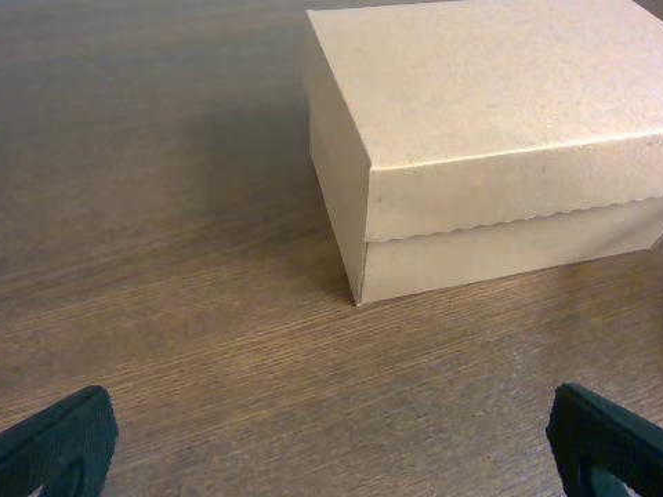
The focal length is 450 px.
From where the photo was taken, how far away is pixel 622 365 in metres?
0.227

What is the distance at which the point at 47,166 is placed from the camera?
31.3cm

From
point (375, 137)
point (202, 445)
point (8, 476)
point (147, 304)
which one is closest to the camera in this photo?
point (8, 476)

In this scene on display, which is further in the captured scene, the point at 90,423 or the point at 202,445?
the point at 202,445

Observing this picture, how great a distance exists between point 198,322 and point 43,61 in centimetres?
32.0

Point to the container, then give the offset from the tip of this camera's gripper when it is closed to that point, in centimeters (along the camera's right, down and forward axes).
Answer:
(531, 126), offset (8.2, -8.4, 8.8)

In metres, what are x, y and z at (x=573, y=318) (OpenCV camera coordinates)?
(0.134, 0.038, 0.244)

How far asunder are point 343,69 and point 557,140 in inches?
3.87

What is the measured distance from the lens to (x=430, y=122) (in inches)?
7.22

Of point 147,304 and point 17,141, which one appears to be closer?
point 147,304

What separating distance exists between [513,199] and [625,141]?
4.9cm

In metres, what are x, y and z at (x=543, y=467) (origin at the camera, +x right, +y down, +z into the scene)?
(0.094, 0.097, 0.196)

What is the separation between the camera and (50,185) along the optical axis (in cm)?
30.1

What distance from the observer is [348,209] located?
0.219m

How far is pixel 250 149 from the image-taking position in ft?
1.076

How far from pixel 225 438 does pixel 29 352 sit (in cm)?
11.2

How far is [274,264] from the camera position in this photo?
0.263m

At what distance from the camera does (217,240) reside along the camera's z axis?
27.4 cm
